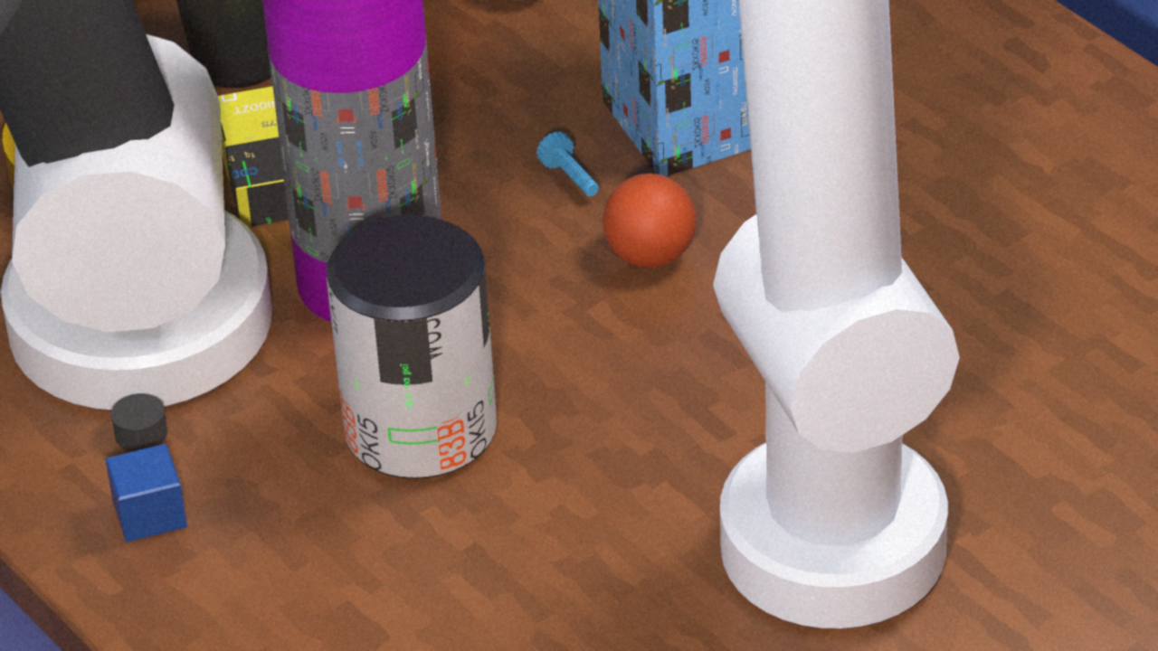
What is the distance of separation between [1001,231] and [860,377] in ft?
1.05

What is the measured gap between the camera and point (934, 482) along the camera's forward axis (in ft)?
5.75

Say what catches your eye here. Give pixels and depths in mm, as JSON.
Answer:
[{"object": "can", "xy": [412, 345], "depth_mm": 1757}, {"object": "block", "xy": [146, 493], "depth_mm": 1778}]

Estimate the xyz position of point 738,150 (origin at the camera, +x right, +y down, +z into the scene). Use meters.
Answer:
(0.084, -0.092, 1.989)

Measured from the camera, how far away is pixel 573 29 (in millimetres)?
2076

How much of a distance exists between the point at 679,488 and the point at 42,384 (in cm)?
32.2

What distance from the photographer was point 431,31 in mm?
2080

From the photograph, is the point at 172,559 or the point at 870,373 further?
the point at 172,559

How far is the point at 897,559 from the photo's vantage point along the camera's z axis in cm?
171.8

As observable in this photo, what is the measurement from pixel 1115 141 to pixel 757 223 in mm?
408

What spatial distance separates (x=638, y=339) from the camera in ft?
6.19

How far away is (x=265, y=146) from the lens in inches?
77.47

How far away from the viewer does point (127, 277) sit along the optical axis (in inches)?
71.48

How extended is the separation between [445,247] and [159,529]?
0.627ft

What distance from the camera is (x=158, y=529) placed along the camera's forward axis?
1.79 metres

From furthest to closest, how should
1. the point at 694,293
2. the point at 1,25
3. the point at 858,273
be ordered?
1. the point at 694,293
2. the point at 858,273
3. the point at 1,25

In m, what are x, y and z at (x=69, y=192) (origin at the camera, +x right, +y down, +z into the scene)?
(-0.239, -0.062, 1.778)

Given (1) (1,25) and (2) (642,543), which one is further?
(2) (642,543)
